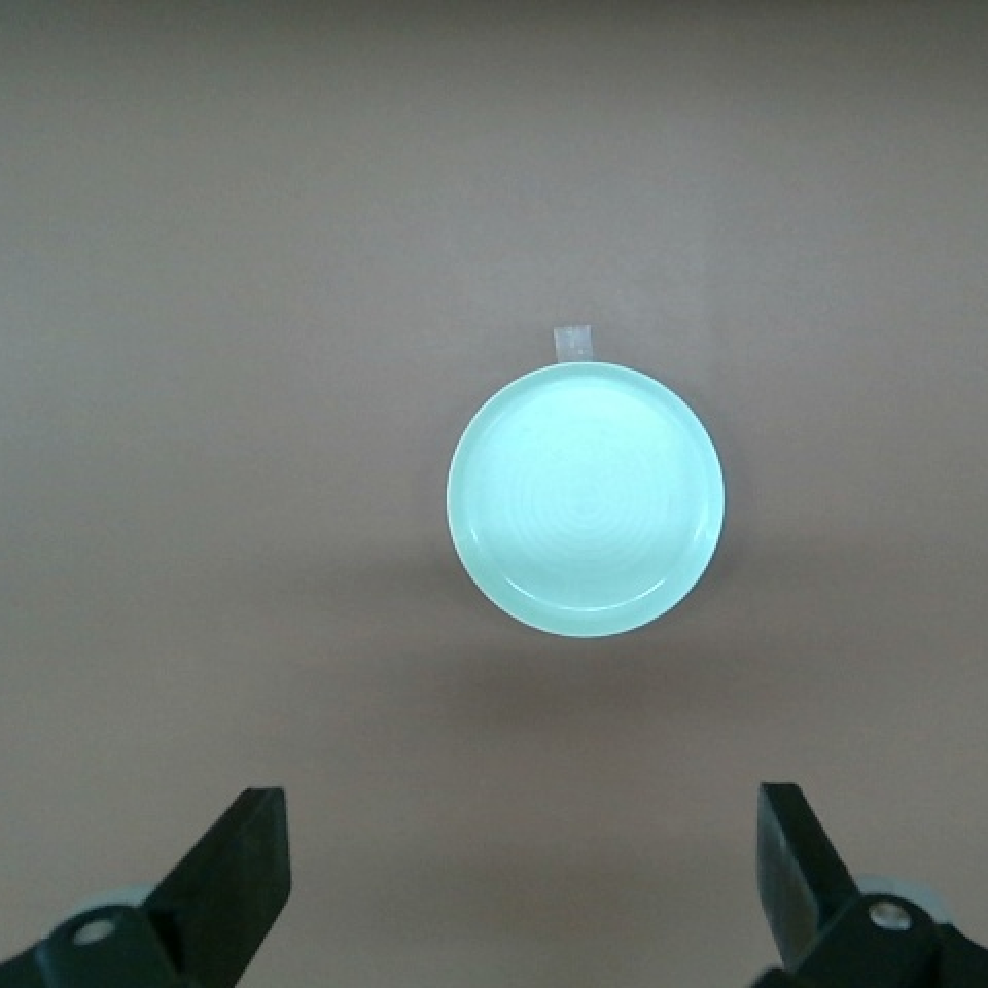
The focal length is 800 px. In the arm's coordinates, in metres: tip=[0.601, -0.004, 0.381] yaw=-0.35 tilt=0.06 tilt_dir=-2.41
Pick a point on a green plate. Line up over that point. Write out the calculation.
Green plate: at (583, 472)
Spot straight below the gripper: (575, 514)
Offset right in the image ≈ 0.006 m
Offset up in the image ≈ 0.029 m
Image right, in the arm's axes = (cos(yaw), sin(yaw)) = (cos(-0.35), sin(-0.35)) = (0.939, -0.343)
Image up, in the arm's axes = (-sin(yaw), cos(yaw)) = (0.343, 0.939)
Move = offset right × image right + offset up × image up = 0.006 × (0.939, -0.343) + 0.029 × (0.343, 0.939) = (0.016, 0.025) m
Target = tip + move = (0.601, -0.004) + (0.016, 0.025) = (0.617, 0.021) m
Length of the move = √(0.016² + 0.025²) = 0.030 m
Already lined up (within 0.02 m)? 0.030 ≥ 0.02, so no
